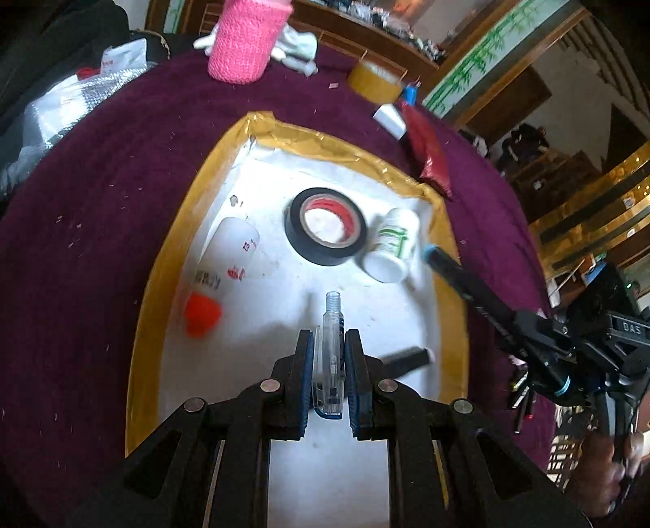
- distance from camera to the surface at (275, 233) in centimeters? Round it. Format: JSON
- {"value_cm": 17}
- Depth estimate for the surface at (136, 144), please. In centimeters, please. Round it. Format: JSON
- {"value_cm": 15}
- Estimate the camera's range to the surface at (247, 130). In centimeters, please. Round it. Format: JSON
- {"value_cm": 15}
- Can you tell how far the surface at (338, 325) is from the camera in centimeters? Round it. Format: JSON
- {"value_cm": 12}
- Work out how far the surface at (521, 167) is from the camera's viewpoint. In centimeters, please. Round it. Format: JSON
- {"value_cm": 222}
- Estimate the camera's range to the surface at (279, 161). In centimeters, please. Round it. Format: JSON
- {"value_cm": 18}
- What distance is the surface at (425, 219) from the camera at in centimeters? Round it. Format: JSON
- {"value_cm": 22}
